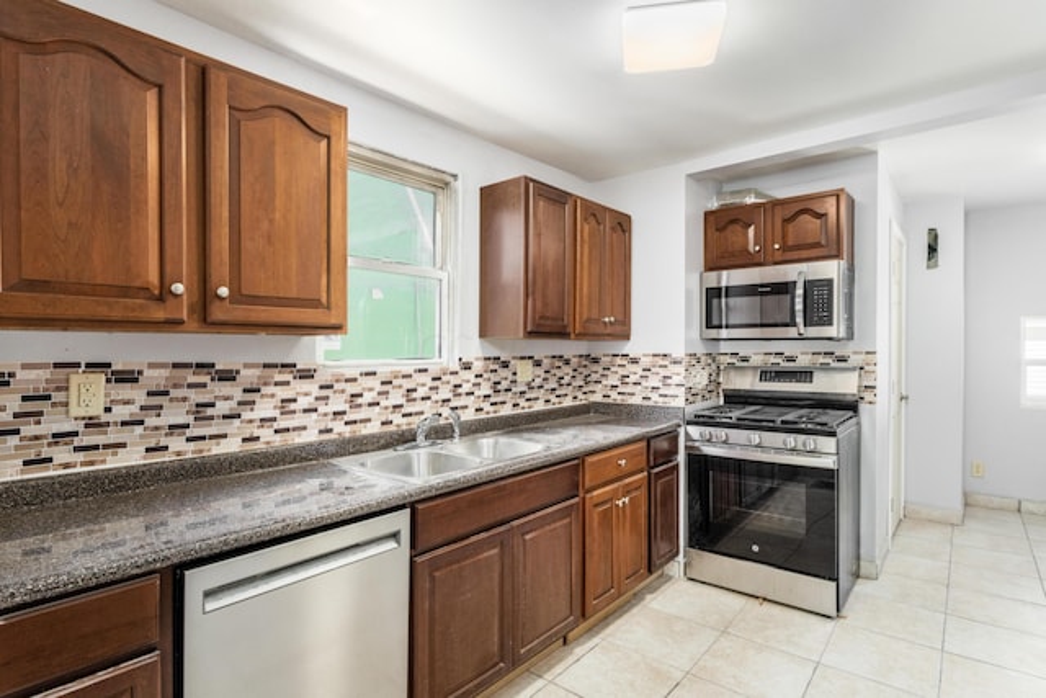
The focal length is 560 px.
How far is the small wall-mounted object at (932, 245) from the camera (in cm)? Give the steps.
Edges: (932, 227), (932, 269)
Real size ≈ 30.5 cm
Apparent size = 269 - 227 = 42 px
Distance = focal length × real size / apparent size = 560 × 30.5 / 42 = 406.7 cm
